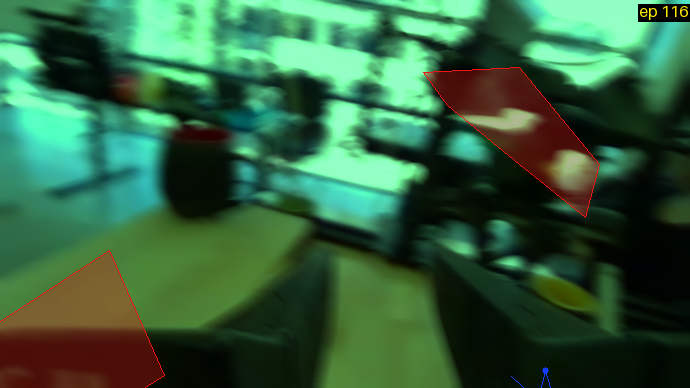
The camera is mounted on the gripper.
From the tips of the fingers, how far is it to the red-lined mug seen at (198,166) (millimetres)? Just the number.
373
